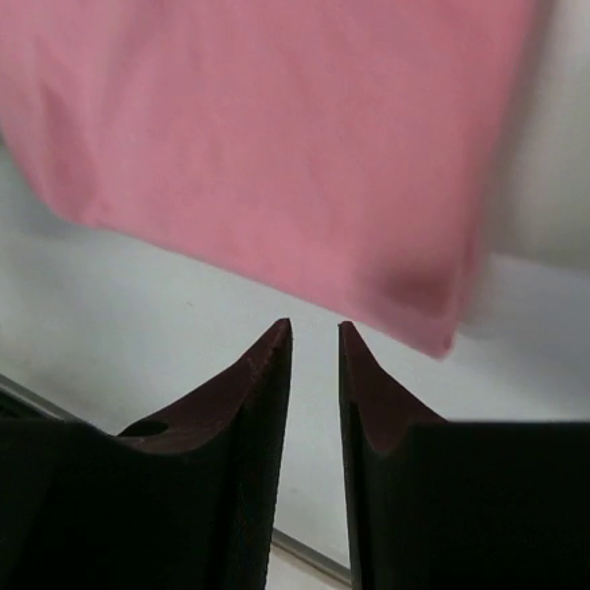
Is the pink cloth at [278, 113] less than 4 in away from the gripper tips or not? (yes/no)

Yes.

